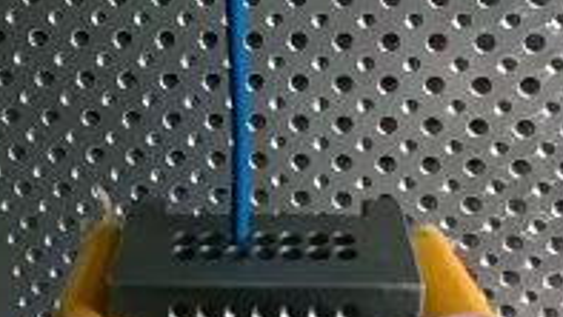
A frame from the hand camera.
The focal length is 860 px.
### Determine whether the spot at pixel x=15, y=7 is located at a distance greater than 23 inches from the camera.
Nope

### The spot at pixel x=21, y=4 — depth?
384 millimetres

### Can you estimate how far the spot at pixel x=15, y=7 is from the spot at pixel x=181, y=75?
81 millimetres

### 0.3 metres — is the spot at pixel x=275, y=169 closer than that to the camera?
Nope

